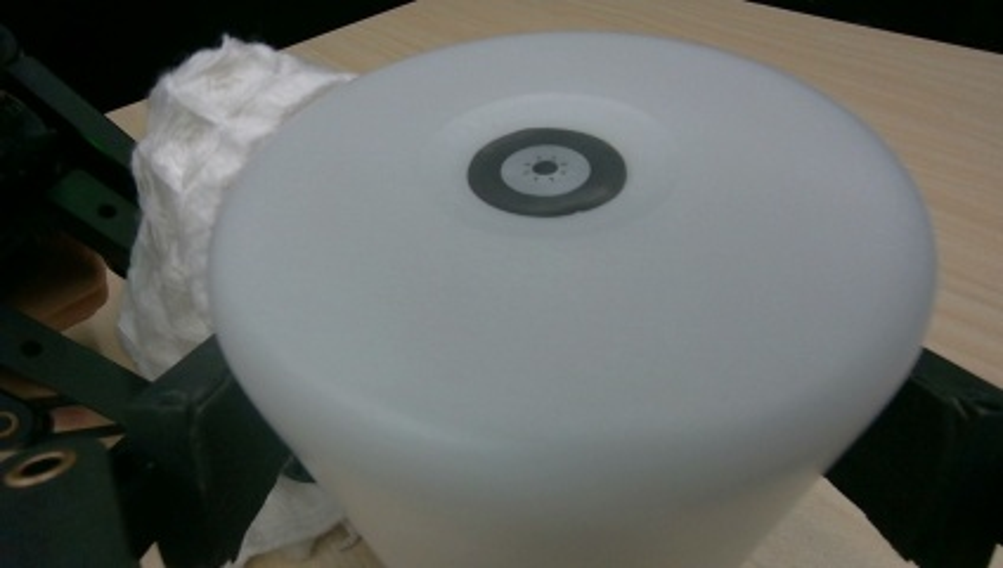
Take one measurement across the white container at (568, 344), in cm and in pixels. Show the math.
Actual span ≈ 6.3 cm
Opposite edges: (214, 300), (930, 300)
Span in pixels = 930 - 214 = 716 px
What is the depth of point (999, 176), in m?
0.239
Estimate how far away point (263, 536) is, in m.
0.138
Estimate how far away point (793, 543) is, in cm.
13.9
